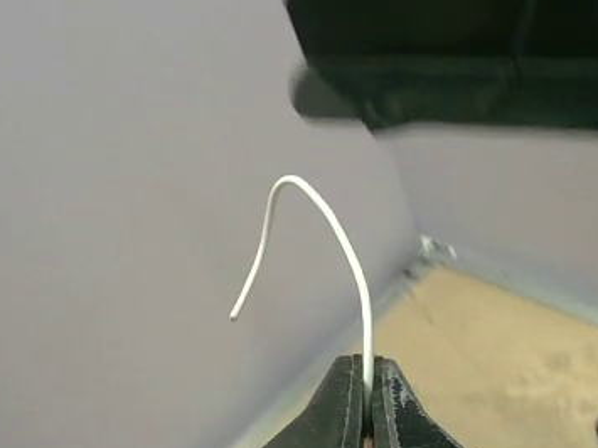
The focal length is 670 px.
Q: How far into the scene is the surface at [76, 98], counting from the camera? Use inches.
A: 23.5 inches
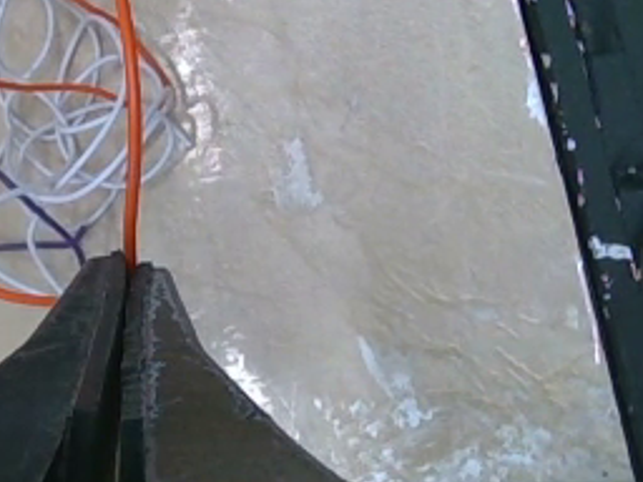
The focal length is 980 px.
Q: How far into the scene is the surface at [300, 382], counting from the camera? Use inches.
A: 11.2 inches
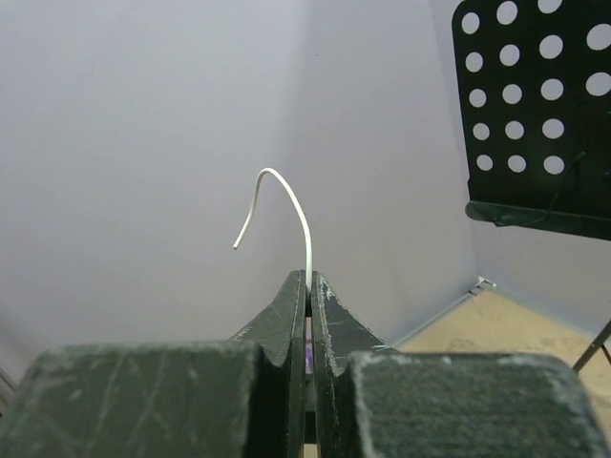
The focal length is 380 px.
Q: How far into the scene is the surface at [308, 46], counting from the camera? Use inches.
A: 28.6 inches
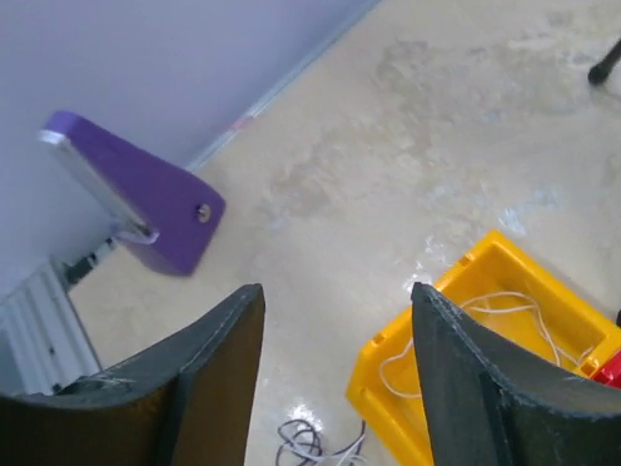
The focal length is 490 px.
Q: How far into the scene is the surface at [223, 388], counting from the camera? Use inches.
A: 3.9 inches
